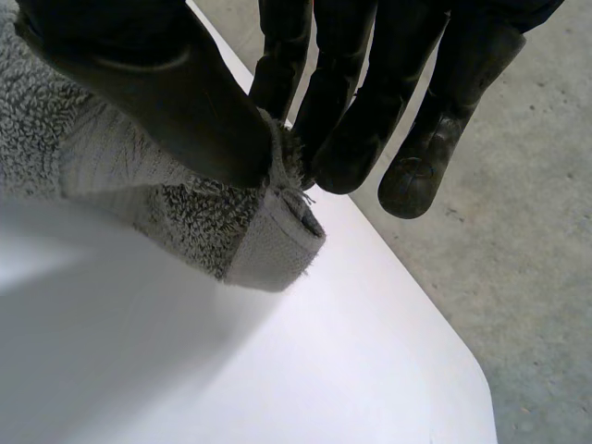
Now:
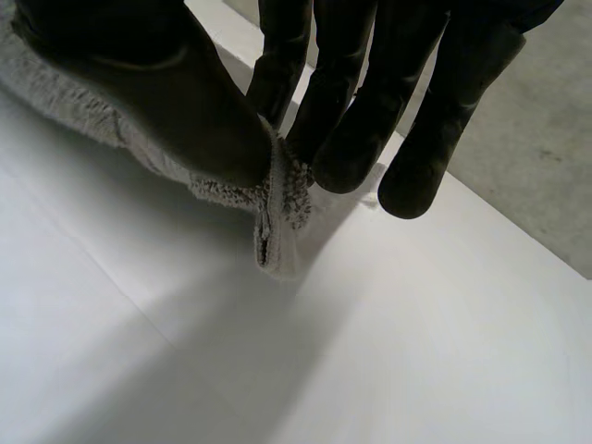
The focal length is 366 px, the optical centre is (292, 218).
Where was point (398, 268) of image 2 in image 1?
[271, 329]
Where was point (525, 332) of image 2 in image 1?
[398, 411]
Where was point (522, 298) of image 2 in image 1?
[402, 367]
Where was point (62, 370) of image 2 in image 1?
out of view
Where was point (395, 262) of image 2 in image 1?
[270, 319]
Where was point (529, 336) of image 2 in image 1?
[401, 416]
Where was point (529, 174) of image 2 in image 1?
[433, 228]
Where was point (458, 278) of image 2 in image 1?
[340, 343]
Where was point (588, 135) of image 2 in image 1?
[491, 203]
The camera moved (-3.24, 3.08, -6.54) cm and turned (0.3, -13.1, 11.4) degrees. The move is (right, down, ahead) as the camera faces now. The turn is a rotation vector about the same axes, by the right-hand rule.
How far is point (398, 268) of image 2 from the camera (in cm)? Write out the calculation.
Same point in image 1: (271, 329)
Lens distortion: small
Corrected for the turn = (271, 329) rotated by (-0.3, 13.1, -11.4) degrees = (378, 327)
Disparity in y = 327 − 268 = 59 px
Pixels from centre = 327 − 218 = 109 px
Depth = (focal length × move down − pixels from centre × move ahead) / disparity = (366 × 3.08 − 109 × (-6.54)) / 59 = (1127.28 − (-712.86)) / 59 = 1840.14 / 59 = 31.2 cm
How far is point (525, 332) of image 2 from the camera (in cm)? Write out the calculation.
Same point in image 1: (398, 411)
Lens distortion: small
Corrected for the turn = (398, 411) rotated by (-0.3, 13.1, -11.4) degrees = (540, 399)
Disparity in y = 399 − 332 = 67 px
Pixels from centre = 399 − 218 = 181 px
Depth = (focal length × move down − pixels from centre × move ahead) / disparity = (366 × 3.08 − 181 × (-6.54)) / 67 = (1127.28 − (-1183.74)) / 67 = 2311.02 / 67 = 34.5 cm
